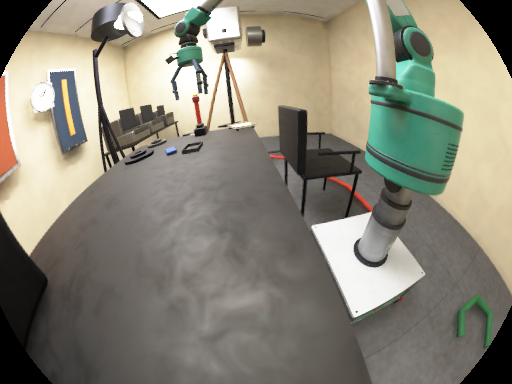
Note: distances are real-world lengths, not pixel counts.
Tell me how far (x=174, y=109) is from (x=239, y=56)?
6.182ft

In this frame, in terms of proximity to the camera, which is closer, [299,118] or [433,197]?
[299,118]

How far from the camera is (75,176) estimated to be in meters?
1.511

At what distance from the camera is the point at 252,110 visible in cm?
351.7

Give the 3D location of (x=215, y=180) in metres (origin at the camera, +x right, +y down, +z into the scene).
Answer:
(-0.103, -0.029, 0.420)

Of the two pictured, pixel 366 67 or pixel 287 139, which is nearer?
pixel 287 139

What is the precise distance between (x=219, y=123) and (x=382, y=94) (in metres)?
3.761

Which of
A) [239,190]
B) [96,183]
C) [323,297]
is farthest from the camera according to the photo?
[96,183]

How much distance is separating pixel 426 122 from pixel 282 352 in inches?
20.15

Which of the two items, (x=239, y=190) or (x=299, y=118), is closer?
(x=239, y=190)

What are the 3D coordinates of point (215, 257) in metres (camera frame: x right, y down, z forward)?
(-0.057, 0.092, 0.221)

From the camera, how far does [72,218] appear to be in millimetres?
312

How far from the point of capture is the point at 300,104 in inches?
138.99

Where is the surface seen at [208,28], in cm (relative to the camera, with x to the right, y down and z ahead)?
(-64.2, -221.0, 144.8)

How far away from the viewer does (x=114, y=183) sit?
49.5 centimetres

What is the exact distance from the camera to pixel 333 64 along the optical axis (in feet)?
9.510

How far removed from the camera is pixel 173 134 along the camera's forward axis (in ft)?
11.652

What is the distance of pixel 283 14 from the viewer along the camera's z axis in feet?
7.362

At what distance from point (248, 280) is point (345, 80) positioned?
4.058 meters

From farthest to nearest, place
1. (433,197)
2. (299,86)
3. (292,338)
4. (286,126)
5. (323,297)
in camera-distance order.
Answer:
(299,86)
(433,197)
(286,126)
(323,297)
(292,338)

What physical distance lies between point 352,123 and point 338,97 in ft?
2.631

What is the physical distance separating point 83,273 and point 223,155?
540 millimetres

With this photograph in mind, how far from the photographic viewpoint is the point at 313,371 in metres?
0.085
